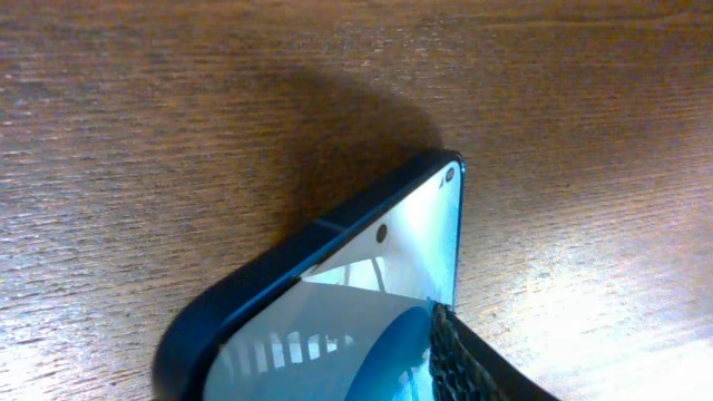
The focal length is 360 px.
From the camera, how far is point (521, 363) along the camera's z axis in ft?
0.472

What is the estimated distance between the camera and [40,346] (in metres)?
0.081

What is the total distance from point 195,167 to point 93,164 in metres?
0.019

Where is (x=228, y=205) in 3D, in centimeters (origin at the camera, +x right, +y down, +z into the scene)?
(-2.9, 0.1, 8.2)

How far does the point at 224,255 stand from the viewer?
0.086m

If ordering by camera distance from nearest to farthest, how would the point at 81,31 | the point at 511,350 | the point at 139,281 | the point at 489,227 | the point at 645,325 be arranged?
the point at 81,31 → the point at 139,281 → the point at 489,227 → the point at 511,350 → the point at 645,325

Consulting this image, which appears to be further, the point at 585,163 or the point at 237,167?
the point at 585,163

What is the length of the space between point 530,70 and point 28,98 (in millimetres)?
107

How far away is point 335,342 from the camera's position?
0.257ft

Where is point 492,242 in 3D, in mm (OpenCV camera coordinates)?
(42, 13, 112)

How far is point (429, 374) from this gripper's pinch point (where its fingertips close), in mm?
24

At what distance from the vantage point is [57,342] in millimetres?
82

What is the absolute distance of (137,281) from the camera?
0.082 metres

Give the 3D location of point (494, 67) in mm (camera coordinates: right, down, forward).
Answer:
(33, -33, 88)

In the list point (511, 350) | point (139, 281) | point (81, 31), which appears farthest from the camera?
point (511, 350)

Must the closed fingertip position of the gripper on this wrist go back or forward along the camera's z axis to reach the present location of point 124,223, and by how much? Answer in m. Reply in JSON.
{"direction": "back", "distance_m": 0.019}

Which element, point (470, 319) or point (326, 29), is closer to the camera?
point (326, 29)

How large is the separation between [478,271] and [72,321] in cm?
10.9

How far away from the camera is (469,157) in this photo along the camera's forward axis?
9.6cm

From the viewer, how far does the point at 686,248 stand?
147 millimetres

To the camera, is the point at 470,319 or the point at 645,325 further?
the point at 645,325

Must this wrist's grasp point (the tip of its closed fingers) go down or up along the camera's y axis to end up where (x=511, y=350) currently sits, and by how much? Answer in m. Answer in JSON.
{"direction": "down", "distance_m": 0.024}

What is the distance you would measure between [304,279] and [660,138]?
12.3 cm

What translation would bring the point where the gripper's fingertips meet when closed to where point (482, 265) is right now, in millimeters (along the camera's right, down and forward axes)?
(41, -13, 19)

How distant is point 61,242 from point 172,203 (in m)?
0.023

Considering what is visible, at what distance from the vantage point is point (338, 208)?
0.088 meters

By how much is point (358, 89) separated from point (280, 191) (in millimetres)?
29
